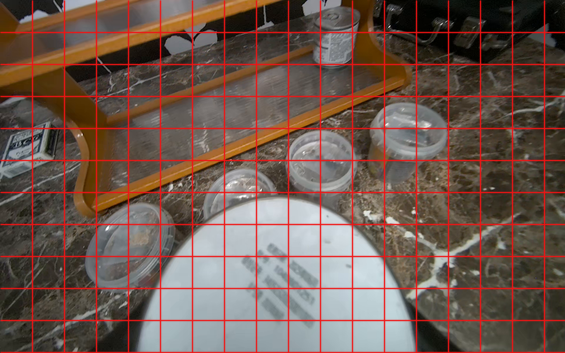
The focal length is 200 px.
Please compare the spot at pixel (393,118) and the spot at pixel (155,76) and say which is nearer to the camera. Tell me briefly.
The nearer one is the spot at pixel (393,118).
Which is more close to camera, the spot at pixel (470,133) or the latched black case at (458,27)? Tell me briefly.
I'd say the spot at pixel (470,133).
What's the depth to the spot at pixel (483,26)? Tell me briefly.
The spot at pixel (483,26) sits about 32.1 centimeters away.
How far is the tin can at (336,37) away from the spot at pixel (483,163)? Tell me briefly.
My estimate is 26.2 centimeters.
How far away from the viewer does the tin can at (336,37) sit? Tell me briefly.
Roughly 31.9 centimeters from the viewpoint.
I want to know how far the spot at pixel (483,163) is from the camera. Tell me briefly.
24.2 centimeters, roughly.
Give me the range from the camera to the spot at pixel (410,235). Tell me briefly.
20.7 centimeters.
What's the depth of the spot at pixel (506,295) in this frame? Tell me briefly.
The depth is 17.2 centimeters.
